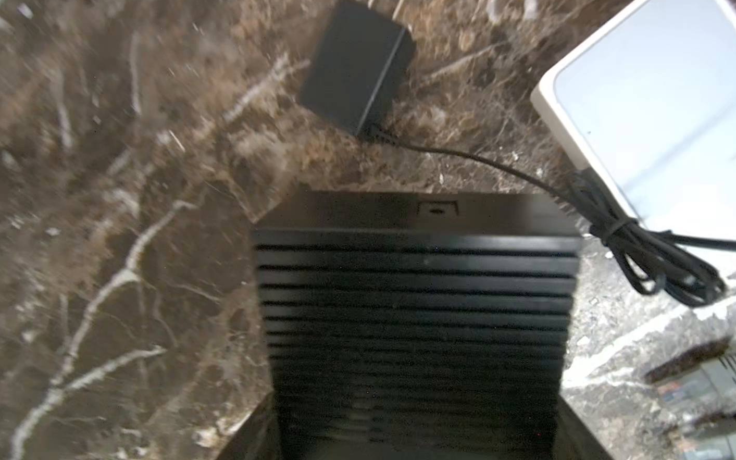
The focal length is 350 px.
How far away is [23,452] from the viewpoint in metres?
0.275

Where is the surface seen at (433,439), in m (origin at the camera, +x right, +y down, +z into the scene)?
(0.015, 0.044, 0.080)

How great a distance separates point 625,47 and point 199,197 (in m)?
0.218

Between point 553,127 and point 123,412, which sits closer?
point 553,127

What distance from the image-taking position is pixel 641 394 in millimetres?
157

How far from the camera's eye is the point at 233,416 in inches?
8.80

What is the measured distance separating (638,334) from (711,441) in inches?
2.07

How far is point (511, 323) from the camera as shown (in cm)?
6.8

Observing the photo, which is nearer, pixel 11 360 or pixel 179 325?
pixel 179 325

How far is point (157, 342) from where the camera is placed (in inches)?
9.12

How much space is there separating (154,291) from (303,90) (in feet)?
0.491

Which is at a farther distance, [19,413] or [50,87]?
[19,413]

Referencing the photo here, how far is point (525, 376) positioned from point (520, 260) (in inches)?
0.98

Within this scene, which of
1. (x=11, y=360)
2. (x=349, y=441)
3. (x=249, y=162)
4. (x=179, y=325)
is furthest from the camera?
(x=11, y=360)

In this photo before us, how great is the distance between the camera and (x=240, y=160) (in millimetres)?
200

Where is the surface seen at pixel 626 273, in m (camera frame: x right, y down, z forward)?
(0.104, 0.016, 0.129)

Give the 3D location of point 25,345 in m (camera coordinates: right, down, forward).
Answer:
(-0.220, 0.069, 0.261)

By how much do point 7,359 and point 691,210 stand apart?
40.1 cm

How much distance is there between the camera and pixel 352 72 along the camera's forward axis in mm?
151

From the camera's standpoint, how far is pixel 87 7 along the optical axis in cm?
21.4

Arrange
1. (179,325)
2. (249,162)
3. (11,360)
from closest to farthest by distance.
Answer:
(249,162) → (179,325) → (11,360)

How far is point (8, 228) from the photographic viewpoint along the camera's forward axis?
0.826 feet

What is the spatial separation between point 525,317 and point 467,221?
2.1cm
